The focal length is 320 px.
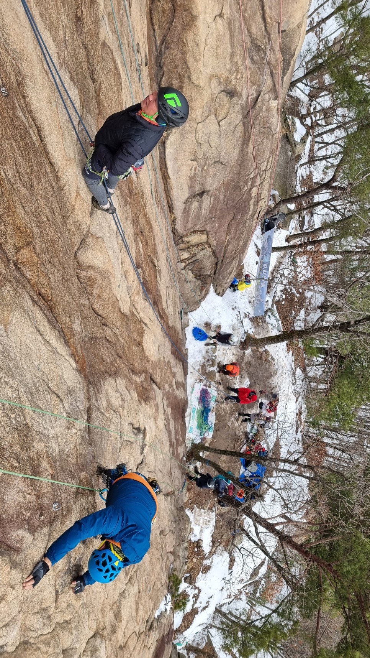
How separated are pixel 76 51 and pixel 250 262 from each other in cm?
818

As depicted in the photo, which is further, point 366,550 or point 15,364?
point 366,550

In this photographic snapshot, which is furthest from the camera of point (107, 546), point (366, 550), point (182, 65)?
point (366, 550)

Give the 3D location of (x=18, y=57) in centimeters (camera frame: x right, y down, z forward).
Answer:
(-140, -227, 271)

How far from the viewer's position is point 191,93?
5.63 metres

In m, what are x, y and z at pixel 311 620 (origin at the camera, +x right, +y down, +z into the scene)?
(2.90, 6.69, 7.43)

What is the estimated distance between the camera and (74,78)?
11.5ft

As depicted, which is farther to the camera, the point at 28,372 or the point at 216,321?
the point at 216,321

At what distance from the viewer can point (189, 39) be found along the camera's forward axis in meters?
5.29

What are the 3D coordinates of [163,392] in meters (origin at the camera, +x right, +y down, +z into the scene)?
(-0.43, 1.27, 6.46)

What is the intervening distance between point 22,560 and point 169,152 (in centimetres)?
628

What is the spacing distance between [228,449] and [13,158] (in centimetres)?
866

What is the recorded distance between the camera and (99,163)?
3.50 metres

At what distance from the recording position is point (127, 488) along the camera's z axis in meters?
3.55

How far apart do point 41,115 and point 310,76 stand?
1468 centimetres

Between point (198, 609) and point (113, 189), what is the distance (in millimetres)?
10983

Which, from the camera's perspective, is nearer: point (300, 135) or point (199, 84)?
point (199, 84)

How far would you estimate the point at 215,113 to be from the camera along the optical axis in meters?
6.07

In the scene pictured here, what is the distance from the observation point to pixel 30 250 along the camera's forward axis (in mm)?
3016

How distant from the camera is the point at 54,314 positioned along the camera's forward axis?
3393mm

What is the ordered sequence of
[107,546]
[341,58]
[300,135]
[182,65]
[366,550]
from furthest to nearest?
[300,135], [341,58], [366,550], [182,65], [107,546]

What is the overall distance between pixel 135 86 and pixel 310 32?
13.1 meters

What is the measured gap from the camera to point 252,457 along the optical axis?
289 inches
